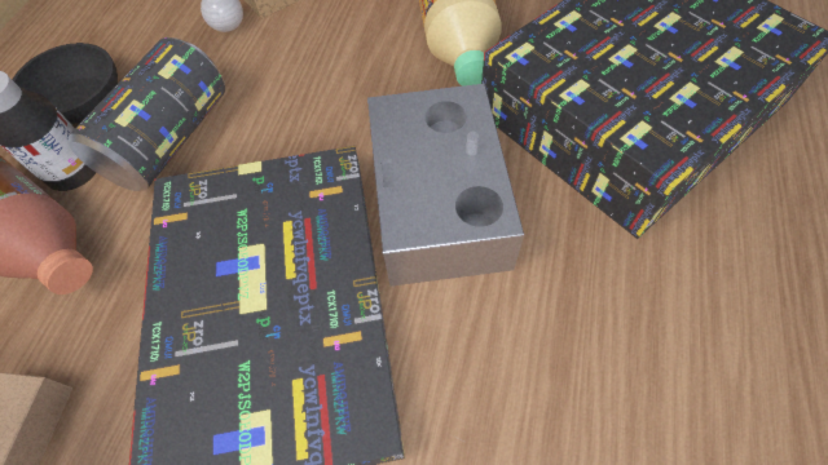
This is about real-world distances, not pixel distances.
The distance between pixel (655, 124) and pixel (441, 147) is 149 mm.
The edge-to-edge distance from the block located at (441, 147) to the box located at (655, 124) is 12 mm.
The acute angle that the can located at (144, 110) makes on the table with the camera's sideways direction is 67°.
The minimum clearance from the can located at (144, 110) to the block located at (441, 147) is 141 mm.
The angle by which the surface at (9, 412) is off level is 0°.
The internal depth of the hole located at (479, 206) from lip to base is 35 mm.
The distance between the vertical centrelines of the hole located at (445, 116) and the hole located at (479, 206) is 83 mm.
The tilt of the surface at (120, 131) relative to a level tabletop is 31°.
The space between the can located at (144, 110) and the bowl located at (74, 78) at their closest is 30 mm.
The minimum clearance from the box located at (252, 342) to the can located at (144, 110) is 7 mm.
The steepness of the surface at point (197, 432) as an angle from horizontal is 0°.
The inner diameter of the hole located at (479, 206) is 33 mm.
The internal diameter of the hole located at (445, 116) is 32 mm.
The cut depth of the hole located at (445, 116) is 22 mm.
